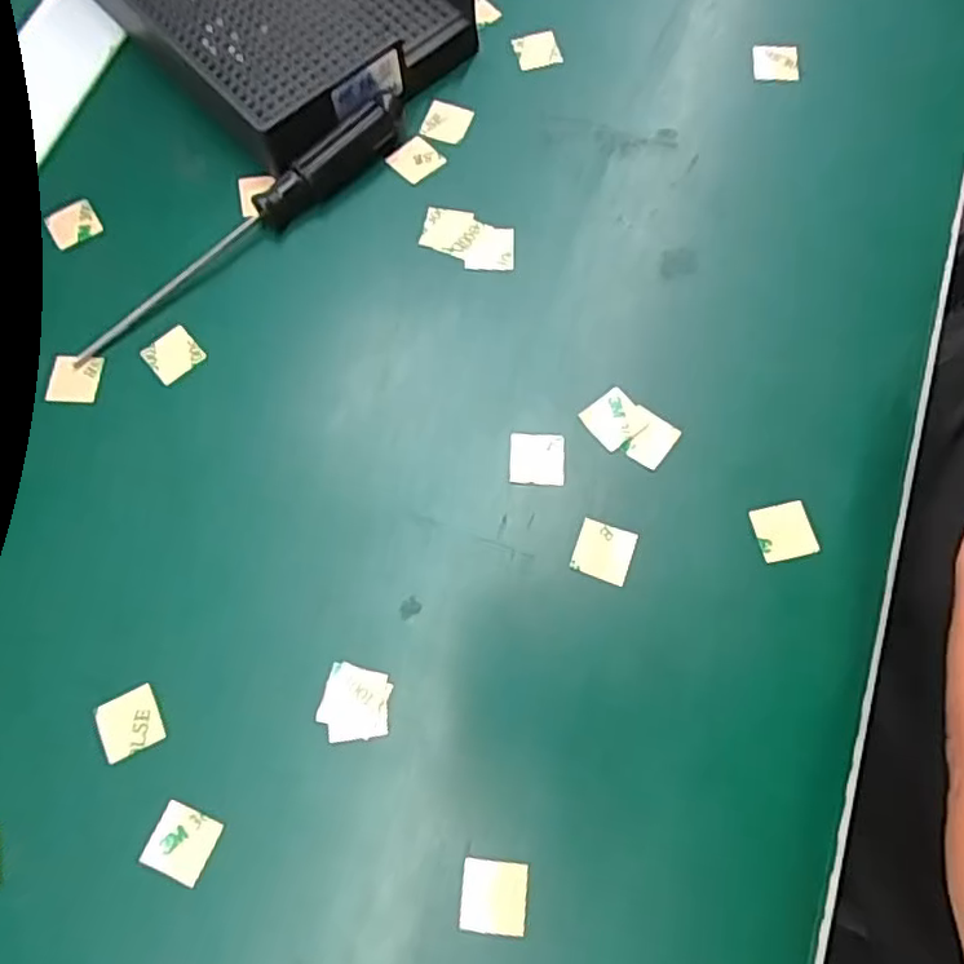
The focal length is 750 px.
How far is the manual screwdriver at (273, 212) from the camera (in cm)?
23.8
